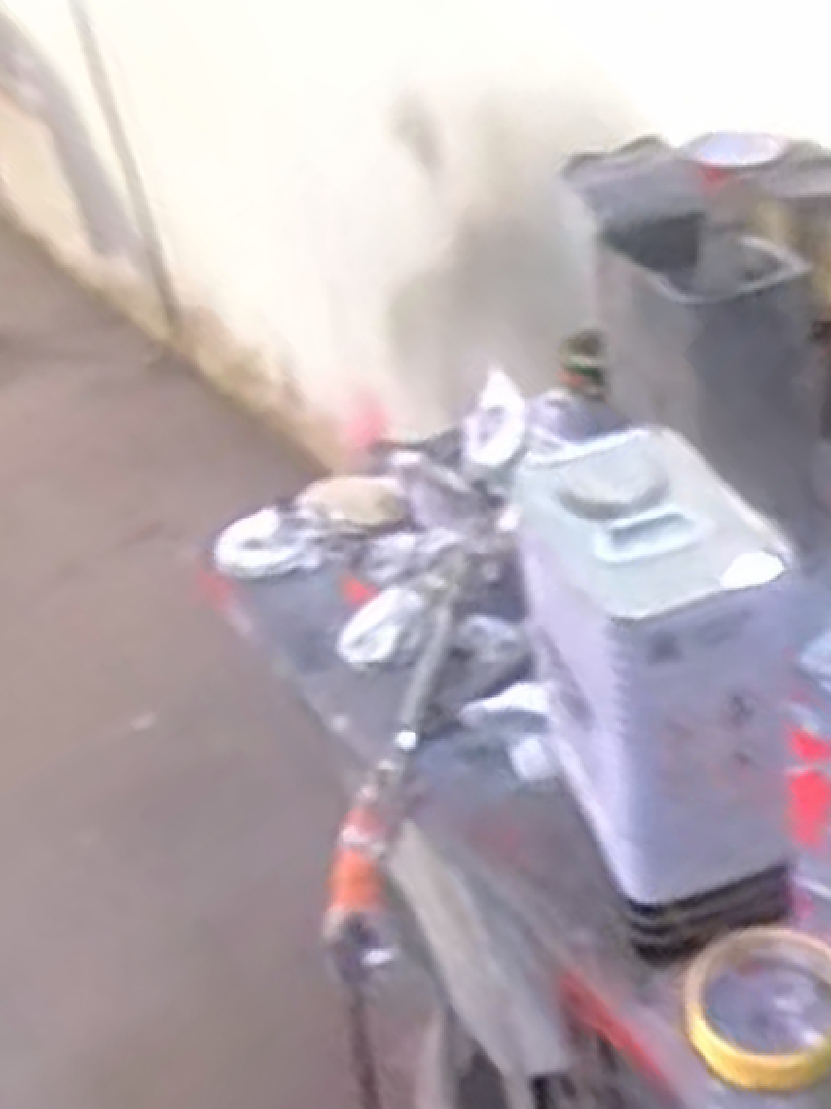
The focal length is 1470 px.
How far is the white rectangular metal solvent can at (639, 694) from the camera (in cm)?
83.8
